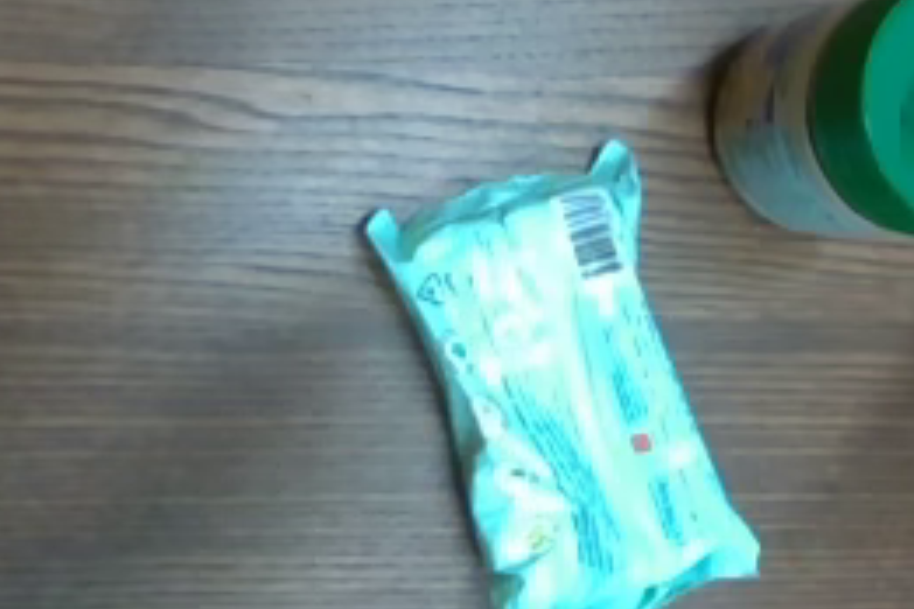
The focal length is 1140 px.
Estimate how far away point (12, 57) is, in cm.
31.5
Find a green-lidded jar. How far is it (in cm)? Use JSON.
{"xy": [901, 110], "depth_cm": 26.9}
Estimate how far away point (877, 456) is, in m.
0.36
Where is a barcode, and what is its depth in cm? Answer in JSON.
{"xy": [583, 204], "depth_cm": 32.0}
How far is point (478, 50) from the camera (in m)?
0.34
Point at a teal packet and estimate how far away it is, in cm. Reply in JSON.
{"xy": [607, 519], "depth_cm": 30.9}
